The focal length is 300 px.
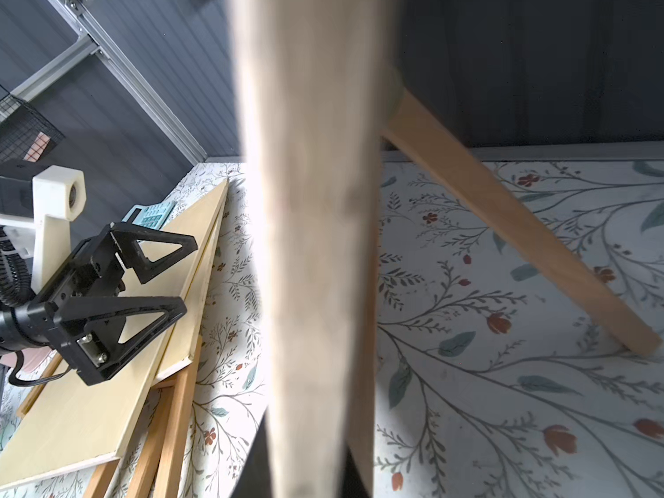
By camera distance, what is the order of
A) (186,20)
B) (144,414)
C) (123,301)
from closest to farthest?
(123,301) < (144,414) < (186,20)

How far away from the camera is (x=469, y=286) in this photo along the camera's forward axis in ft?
0.884

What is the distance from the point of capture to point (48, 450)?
30.3 cm

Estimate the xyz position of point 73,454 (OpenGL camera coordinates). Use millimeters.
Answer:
(-262, -194, -276)

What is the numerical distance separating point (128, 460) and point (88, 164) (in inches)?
28.15

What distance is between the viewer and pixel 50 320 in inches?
7.51

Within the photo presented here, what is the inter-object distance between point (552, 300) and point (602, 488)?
0.106 m

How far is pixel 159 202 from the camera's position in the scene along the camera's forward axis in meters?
0.866

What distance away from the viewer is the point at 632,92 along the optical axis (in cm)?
25.8

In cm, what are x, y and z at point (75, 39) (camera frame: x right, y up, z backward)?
(-62.3, 47.4, -65.6)

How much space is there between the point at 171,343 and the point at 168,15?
0.541m

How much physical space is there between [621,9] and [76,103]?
0.971 meters

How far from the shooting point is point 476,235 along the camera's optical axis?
0.296 metres

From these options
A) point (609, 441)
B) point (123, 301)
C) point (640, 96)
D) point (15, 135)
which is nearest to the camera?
point (609, 441)

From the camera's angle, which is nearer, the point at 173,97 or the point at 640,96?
the point at 640,96

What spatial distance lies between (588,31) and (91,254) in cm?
43.5

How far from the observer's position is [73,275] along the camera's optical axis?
0.223 m

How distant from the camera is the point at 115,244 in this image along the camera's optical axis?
10.65 inches

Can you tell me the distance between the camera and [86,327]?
0.619ft

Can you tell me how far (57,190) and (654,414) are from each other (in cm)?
38.6

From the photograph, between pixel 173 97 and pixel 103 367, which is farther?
pixel 173 97

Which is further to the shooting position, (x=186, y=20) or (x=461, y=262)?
(x=186, y=20)

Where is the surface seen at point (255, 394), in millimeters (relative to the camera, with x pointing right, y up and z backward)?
(-81, -142, -303)
